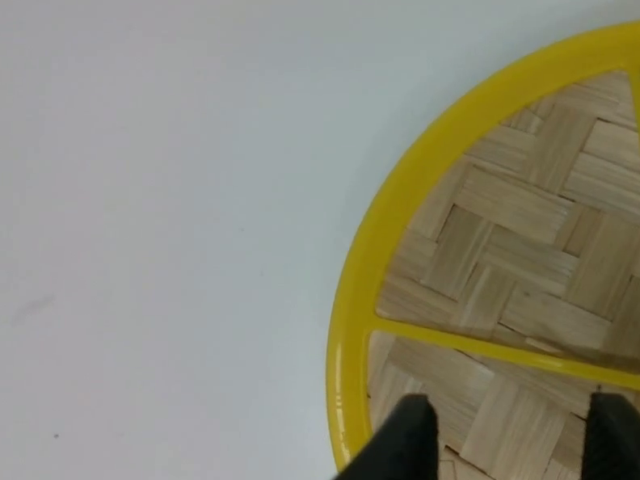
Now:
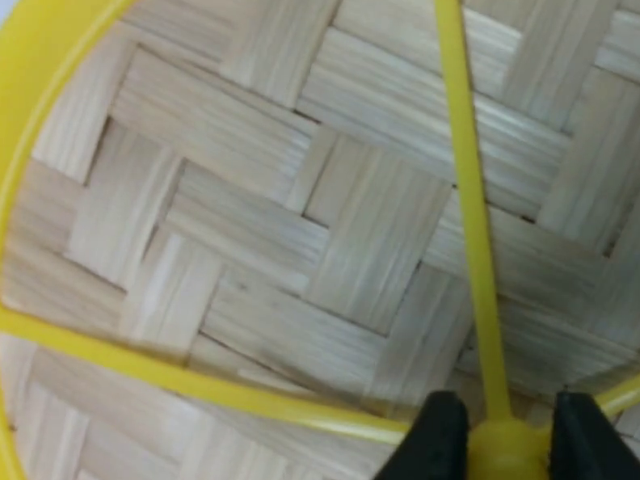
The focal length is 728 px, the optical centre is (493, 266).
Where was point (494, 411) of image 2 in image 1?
moved
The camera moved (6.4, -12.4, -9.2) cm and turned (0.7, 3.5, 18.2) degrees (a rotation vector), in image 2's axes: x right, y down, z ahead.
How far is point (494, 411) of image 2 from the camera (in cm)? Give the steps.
In image 1: it moved, so can't triangulate
Estimated depth ≈ 12.5 cm
